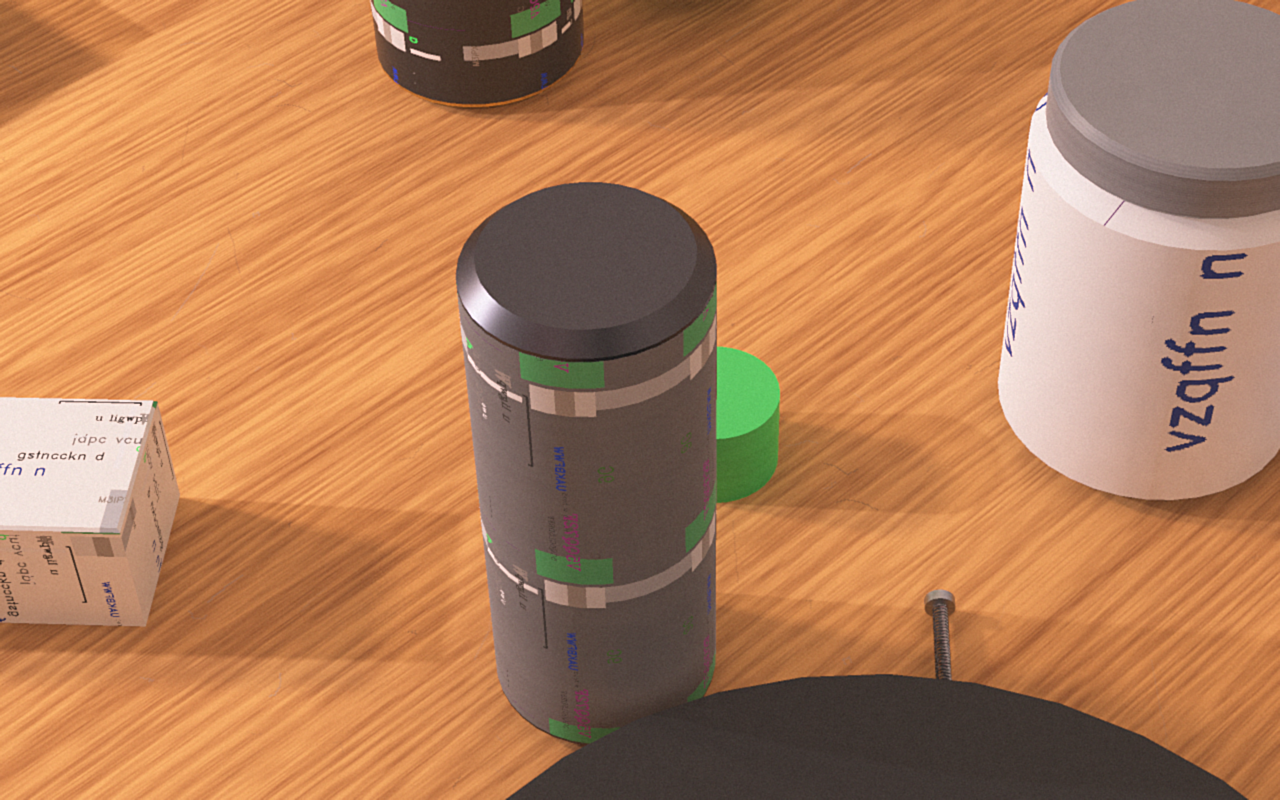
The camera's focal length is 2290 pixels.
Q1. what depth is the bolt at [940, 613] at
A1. About 55.8 cm.

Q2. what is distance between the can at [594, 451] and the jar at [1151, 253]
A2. About 14.9 cm.

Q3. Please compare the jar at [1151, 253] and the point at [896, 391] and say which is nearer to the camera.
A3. The jar at [1151, 253].

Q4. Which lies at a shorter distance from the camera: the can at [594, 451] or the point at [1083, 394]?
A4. The can at [594, 451].

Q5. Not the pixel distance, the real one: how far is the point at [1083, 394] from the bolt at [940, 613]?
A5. About 6.5 cm.

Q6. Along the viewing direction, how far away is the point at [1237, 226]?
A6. About 52.3 cm.

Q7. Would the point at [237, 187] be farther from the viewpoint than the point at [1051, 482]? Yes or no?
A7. Yes.

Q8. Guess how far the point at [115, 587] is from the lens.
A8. About 55.7 cm.

